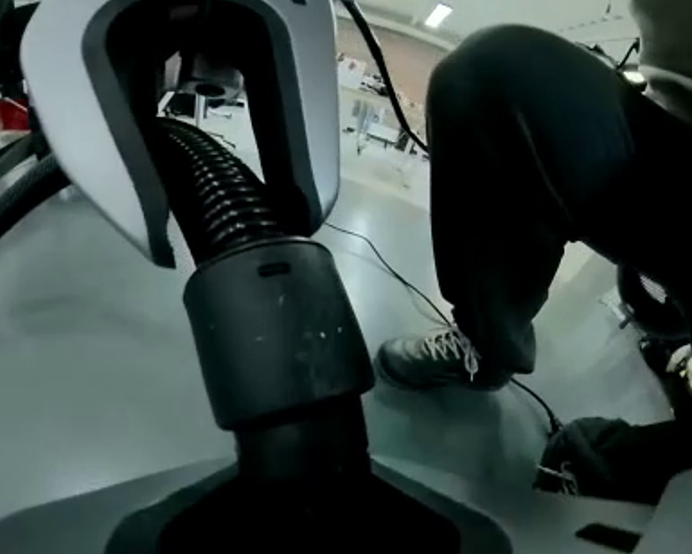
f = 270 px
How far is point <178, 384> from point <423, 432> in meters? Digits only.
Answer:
0.338
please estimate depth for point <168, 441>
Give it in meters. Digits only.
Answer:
0.220
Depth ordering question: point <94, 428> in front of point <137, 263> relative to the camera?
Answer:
yep
